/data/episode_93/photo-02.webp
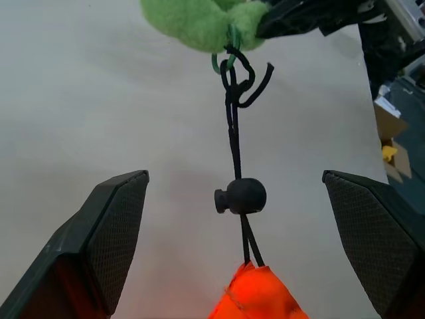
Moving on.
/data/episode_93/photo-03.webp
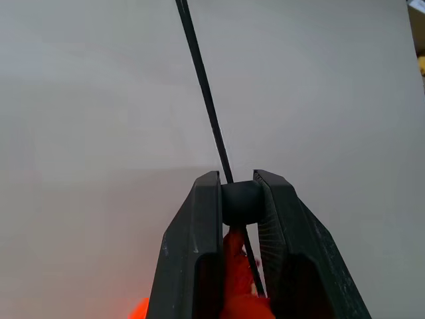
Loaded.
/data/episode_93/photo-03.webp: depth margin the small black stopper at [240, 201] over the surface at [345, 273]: 25 mm
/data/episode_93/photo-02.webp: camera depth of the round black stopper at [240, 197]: 96 mm
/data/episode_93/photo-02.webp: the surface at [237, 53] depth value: 132 mm
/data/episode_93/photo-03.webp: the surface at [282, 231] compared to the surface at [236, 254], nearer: The surface at [282, 231]
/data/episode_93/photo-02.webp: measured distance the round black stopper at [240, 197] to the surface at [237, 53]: 76 mm
